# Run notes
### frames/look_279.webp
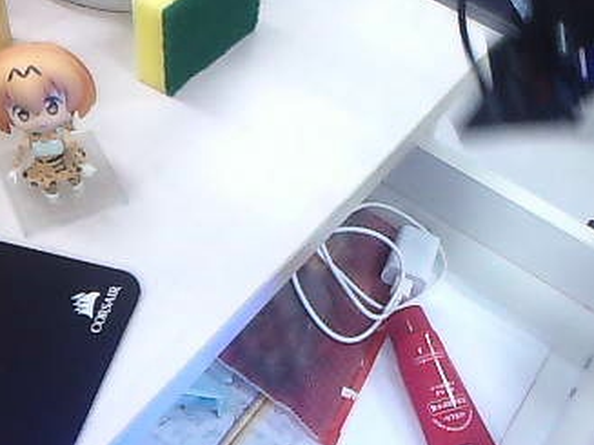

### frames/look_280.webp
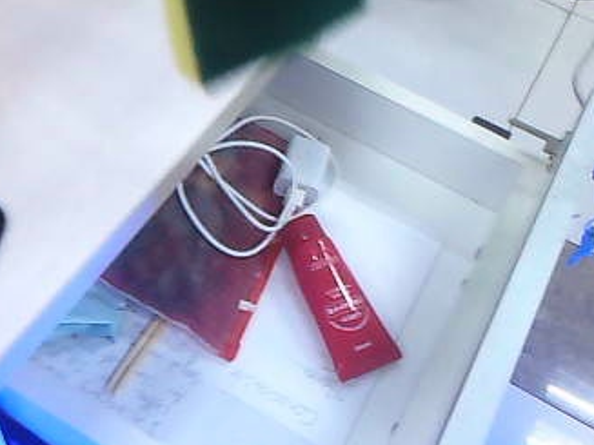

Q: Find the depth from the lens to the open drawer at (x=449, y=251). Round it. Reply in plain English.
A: That's 65 cm.
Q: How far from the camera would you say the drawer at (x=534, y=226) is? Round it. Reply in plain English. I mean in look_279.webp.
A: Around 64 cm.
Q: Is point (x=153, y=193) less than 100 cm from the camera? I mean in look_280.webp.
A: yes
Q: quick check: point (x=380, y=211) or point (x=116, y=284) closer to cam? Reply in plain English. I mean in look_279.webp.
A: Point (x=116, y=284), it seems.
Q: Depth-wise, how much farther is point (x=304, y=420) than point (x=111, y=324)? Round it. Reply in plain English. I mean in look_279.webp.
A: Something like 15 cm.
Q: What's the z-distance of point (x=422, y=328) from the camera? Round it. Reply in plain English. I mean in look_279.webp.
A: Maybe 63 cm.
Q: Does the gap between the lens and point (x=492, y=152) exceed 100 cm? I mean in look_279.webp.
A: yes
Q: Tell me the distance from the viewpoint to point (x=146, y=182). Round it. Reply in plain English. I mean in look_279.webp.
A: The camera is 50 cm from point (x=146, y=182).
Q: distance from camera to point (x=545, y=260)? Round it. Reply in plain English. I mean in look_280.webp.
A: It's roughly 49 cm from the lens.
